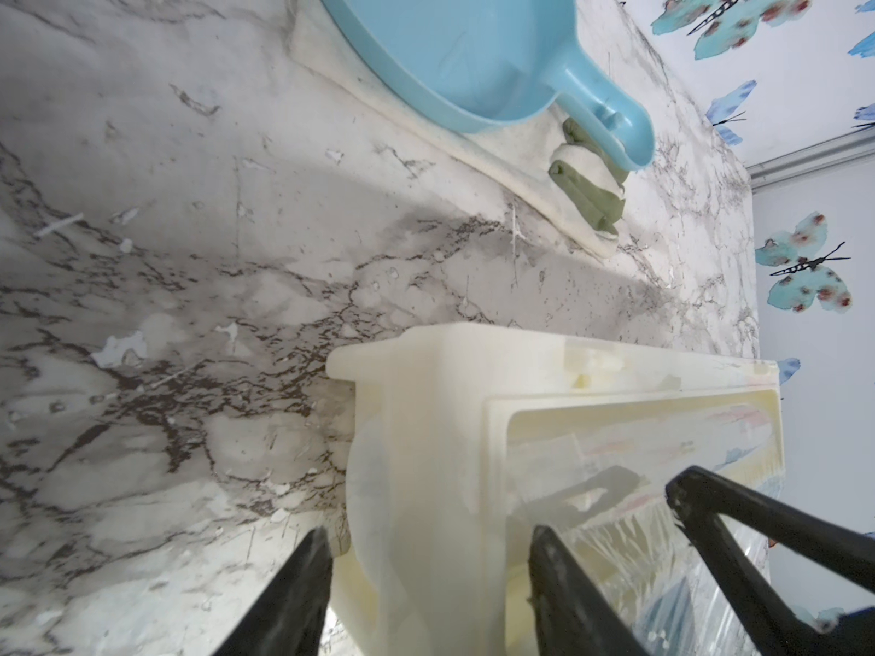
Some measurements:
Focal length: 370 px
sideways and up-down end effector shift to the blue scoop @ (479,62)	3cm to the right, 12cm up.
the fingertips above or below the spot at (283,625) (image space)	Above.
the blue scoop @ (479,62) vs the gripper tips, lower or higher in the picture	Higher.
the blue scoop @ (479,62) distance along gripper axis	17cm.
